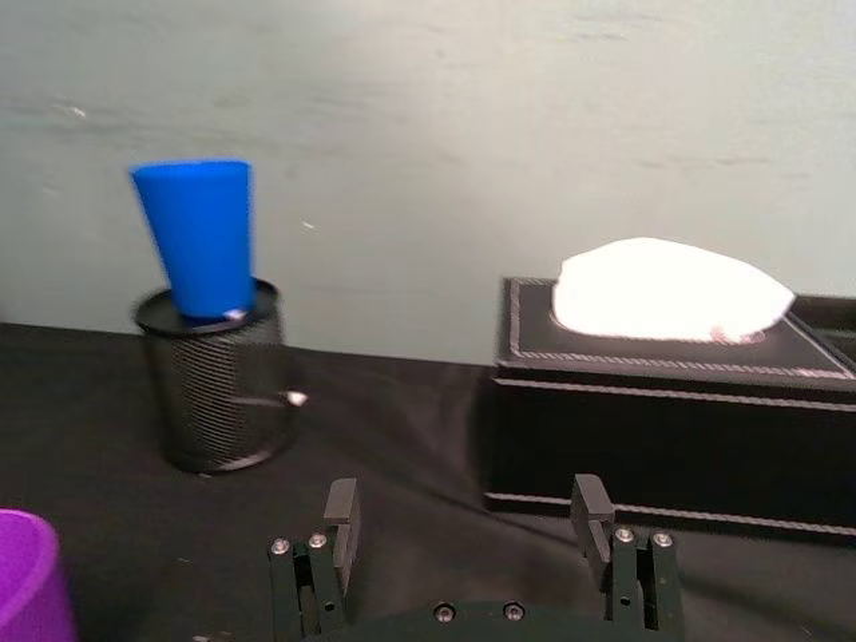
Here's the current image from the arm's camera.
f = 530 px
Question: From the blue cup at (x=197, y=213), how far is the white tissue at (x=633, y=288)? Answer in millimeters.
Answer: Close to 238 millimetres.

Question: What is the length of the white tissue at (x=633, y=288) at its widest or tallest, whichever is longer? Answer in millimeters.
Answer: Approximately 136 millimetres.

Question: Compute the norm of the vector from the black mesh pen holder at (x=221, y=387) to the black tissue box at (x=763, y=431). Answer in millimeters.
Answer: 281 millimetres or so.

